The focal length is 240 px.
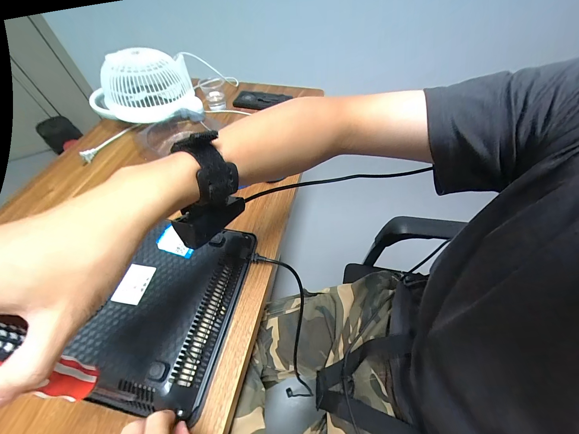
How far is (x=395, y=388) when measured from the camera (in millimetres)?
405

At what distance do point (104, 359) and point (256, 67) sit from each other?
722 millimetres

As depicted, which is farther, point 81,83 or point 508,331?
point 81,83

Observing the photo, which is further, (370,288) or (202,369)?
(370,288)

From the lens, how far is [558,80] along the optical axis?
203 mm

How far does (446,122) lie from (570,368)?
21.1 centimetres

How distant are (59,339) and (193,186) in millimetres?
121

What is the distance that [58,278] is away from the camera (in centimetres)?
14.0

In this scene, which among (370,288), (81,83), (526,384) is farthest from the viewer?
(81,83)

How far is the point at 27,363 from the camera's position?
13.3 centimetres

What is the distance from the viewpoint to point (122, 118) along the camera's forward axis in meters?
0.648

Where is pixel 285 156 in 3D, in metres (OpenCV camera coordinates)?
(-0.004, -0.062, 0.252)

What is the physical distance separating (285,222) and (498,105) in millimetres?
342

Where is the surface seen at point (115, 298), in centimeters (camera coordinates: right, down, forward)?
(-24.7, 11.6, 34.7)

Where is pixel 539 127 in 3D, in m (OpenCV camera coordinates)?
(0.216, -0.077, 0.211)

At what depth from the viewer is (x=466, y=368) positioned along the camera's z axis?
0.819 feet

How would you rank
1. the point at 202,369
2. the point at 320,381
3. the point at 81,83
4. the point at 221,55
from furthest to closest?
1. the point at 81,83
2. the point at 221,55
3. the point at 320,381
4. the point at 202,369

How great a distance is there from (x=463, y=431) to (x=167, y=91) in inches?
34.14

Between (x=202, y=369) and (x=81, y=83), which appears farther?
(x=81, y=83)

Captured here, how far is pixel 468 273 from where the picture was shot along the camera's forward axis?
0.939ft

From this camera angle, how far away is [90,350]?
0.307m

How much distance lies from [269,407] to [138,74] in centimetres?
115.1

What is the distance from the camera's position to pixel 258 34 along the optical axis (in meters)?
0.481
